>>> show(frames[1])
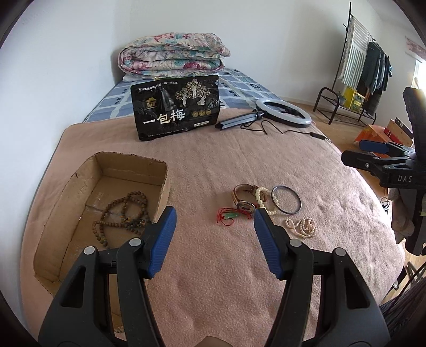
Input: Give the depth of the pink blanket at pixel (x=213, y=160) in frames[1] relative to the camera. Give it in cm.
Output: 36.9 cm
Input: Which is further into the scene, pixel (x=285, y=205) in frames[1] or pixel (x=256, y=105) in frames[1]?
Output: pixel (x=256, y=105) in frames[1]
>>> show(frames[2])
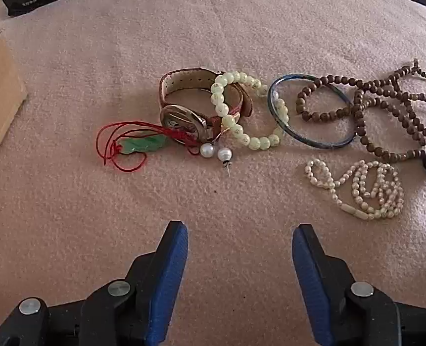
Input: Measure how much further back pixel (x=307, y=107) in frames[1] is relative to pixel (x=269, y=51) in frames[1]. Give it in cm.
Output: 43.7 cm
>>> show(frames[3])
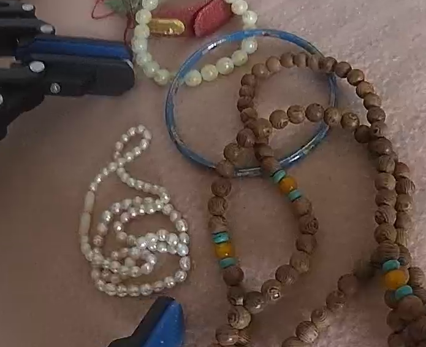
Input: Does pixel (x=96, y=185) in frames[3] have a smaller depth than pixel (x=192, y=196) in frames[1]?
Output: yes
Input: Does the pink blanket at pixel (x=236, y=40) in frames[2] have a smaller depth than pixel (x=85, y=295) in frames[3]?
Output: no
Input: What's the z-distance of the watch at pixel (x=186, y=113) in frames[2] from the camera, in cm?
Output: 18.2 cm
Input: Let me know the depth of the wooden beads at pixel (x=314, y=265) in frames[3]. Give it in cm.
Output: 11.4 cm
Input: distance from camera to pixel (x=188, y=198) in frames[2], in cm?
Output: 17.1 cm
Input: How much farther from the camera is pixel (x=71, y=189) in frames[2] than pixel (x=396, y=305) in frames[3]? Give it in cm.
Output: 7.4 cm
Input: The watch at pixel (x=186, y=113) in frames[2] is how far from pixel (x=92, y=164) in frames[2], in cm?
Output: 6.7 cm
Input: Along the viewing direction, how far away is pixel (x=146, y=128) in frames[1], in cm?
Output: 38.0 cm
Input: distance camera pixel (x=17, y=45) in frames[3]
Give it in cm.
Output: 17.2 cm
